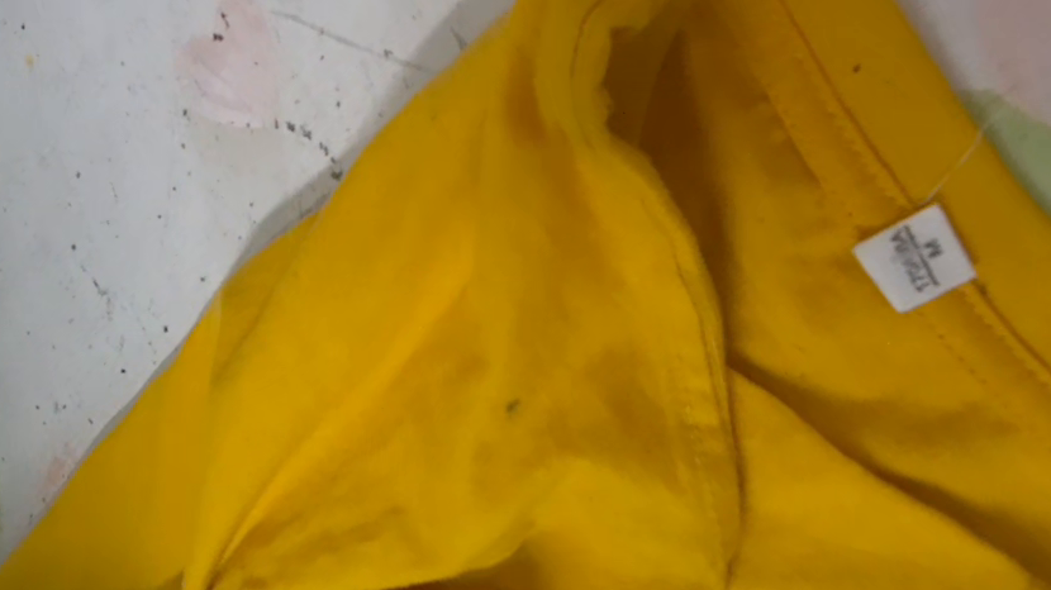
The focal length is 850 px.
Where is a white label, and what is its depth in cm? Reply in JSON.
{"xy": [911, 256], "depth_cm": 15.1}
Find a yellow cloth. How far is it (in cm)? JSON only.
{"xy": [590, 514], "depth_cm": 18.0}
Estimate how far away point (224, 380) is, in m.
0.21
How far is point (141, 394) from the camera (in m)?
0.27
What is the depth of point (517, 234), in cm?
16.2
